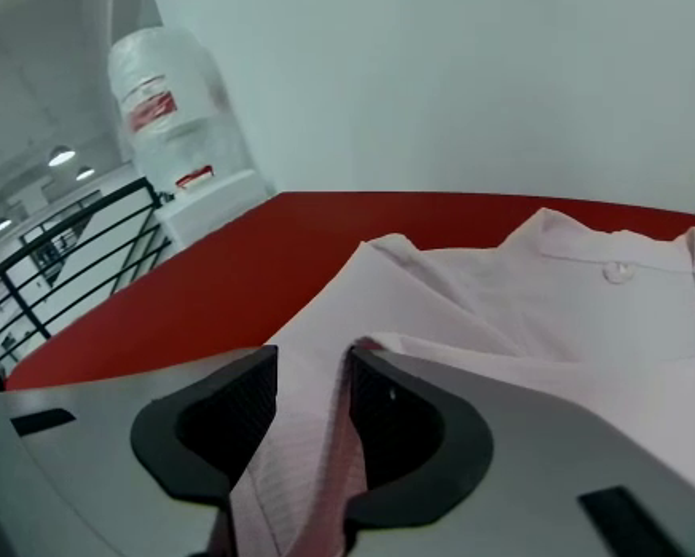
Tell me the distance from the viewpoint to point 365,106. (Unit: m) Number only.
0.330

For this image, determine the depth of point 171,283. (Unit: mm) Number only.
341

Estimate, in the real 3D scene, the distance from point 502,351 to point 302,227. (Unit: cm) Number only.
32.2

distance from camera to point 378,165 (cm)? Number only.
39.2

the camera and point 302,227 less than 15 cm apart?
no

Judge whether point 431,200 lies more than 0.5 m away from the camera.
no

